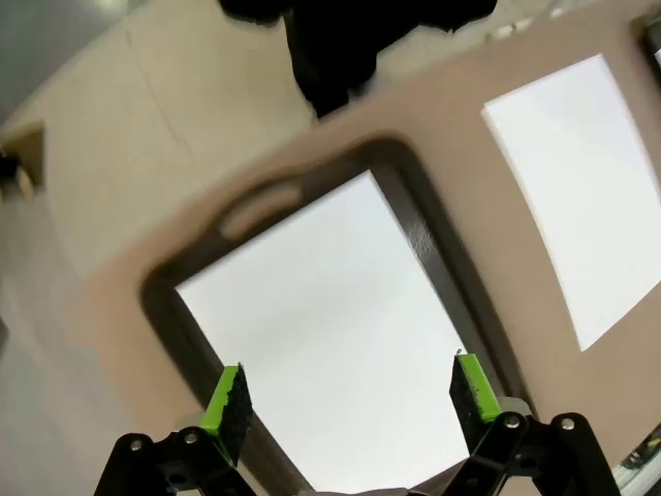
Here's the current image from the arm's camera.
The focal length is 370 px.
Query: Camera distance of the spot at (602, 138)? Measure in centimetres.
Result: 34.0
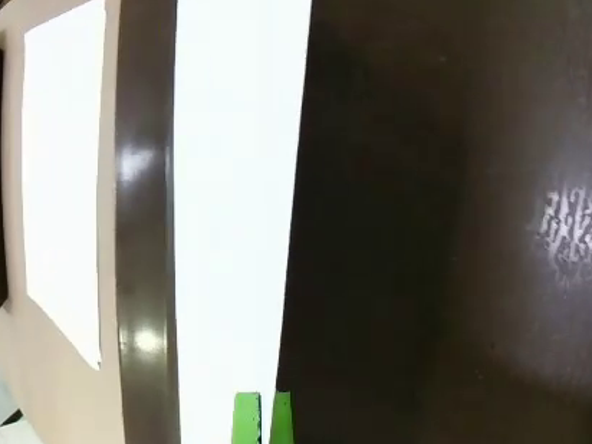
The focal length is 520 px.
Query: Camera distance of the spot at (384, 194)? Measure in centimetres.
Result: 18.1
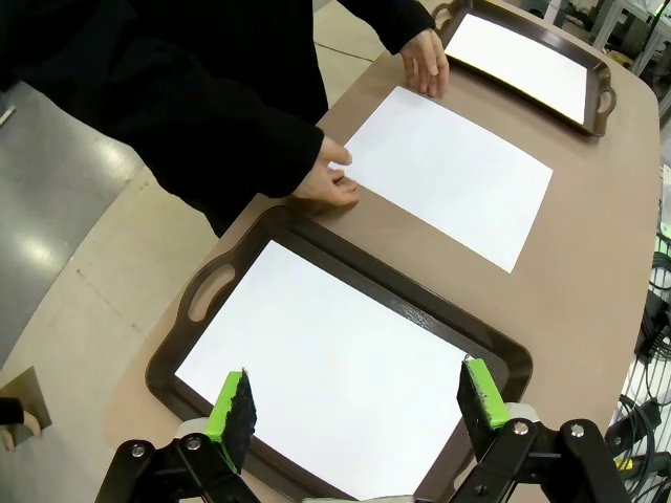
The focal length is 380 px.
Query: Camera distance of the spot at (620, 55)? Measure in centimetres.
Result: 150.7
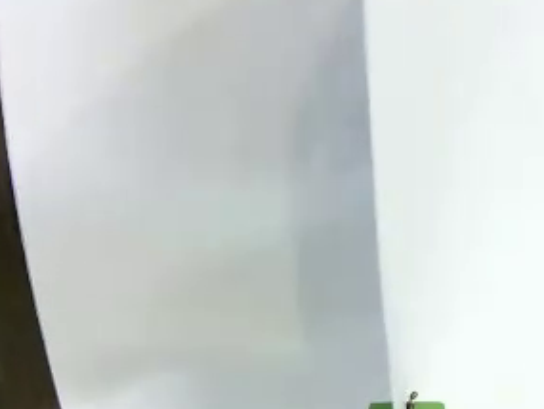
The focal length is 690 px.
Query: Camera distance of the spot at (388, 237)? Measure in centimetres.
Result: 19.2
